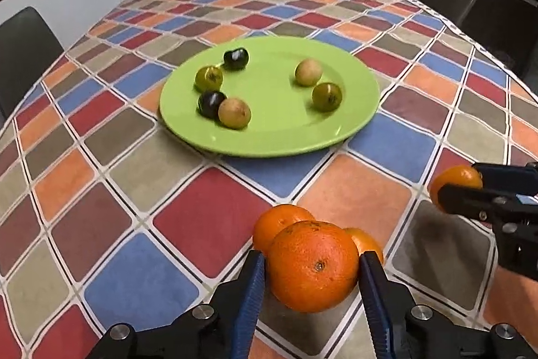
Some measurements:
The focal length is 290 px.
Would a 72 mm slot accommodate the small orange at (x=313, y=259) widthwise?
yes

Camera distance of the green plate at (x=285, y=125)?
250 mm

